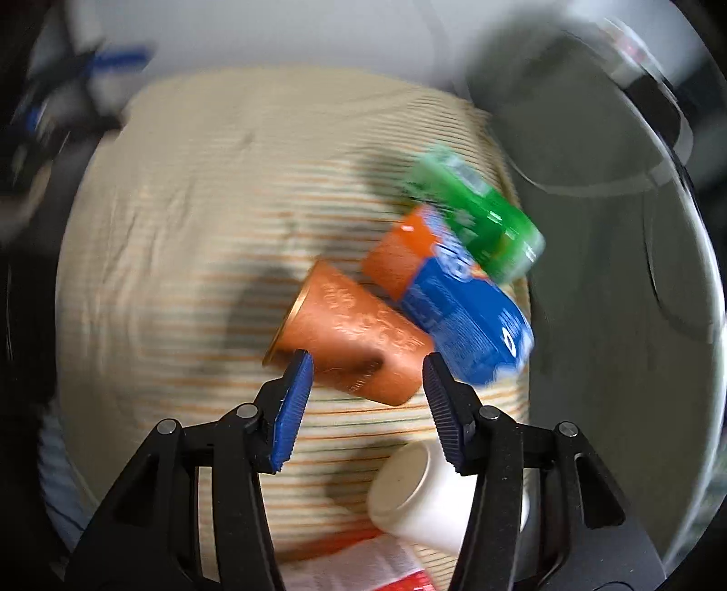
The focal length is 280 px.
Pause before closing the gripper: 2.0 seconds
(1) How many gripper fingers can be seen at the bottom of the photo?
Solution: Two
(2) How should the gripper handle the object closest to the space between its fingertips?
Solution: Close the fingers gently around its sides and lift it straight up so it doesn't knock its neighbours.
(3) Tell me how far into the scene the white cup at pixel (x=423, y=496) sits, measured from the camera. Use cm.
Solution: 11.7
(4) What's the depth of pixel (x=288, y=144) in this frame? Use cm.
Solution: 22.7
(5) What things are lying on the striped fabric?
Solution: A copper-coloured cup, a blue and orange container, a green cylindrical container, a white cup-like object, and a red and white item
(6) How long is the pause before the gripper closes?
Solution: The pause before the gripper closes is 2.0 seconds.
